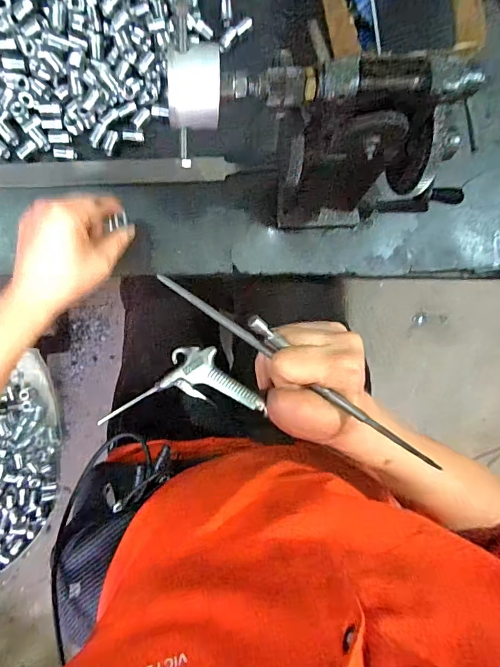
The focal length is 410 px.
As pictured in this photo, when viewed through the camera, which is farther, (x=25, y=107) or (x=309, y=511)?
(x=25, y=107)

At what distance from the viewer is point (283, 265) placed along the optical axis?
1.365 feet

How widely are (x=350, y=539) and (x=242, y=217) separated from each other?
287 millimetres

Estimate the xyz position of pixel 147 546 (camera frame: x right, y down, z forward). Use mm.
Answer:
(-87, 173, 341)

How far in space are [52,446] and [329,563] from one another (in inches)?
17.36

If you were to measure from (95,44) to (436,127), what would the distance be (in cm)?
31.0

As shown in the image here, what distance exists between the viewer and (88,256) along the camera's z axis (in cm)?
31.0

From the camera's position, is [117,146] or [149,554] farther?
[117,146]

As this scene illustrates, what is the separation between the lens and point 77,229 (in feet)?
0.977

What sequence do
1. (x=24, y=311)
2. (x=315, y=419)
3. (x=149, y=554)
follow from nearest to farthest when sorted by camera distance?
1. (x=315, y=419)
2. (x=24, y=311)
3. (x=149, y=554)

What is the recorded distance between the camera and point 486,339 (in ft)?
3.505

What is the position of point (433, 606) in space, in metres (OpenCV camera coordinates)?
(0.094, 0.141, 0.236)

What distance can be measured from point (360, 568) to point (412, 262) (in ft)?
0.964

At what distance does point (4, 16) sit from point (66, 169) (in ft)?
0.472

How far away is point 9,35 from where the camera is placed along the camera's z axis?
34.3 centimetres

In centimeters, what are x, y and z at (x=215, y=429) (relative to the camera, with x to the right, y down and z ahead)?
(-4.4, 10.9, 48.4)

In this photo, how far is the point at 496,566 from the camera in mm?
268

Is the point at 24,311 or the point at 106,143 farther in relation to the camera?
the point at 106,143

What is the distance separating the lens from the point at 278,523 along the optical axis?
12.34 inches

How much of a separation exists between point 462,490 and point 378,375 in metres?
0.740

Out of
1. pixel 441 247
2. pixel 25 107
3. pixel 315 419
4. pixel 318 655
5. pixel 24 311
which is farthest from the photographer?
pixel 441 247

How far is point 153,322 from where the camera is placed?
521mm

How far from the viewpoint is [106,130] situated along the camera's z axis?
0.378 m
